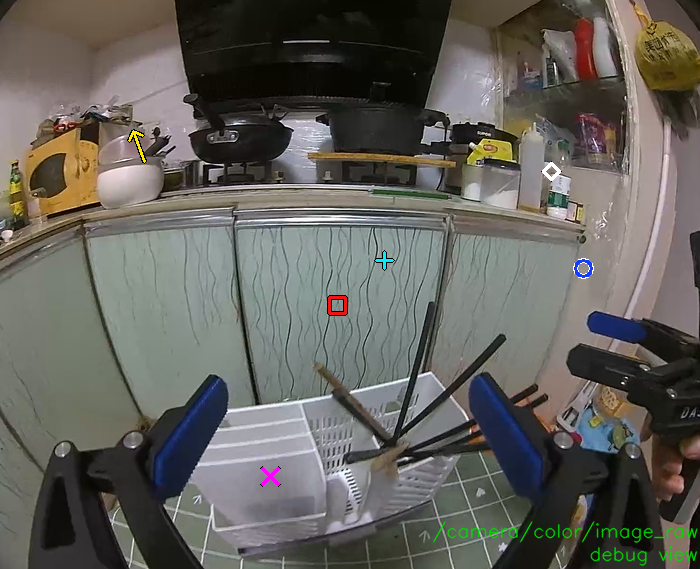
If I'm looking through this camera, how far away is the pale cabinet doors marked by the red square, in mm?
651
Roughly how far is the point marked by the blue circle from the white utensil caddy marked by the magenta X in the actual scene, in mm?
875
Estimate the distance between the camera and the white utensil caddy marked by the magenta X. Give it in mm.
183
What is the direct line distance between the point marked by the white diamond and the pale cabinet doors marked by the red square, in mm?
720
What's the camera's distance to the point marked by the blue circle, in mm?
637
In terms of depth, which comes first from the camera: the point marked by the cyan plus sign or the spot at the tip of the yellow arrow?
point marked by the cyan plus sign
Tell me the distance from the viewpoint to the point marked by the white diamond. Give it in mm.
658
